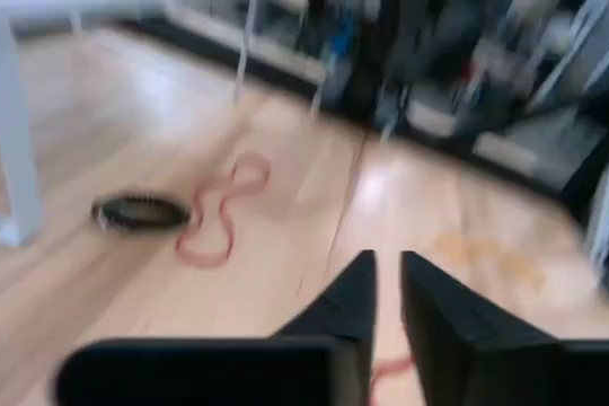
The TCP must translate sideways to align with the white stand seen at <16, 227>, by 0.201 m left.
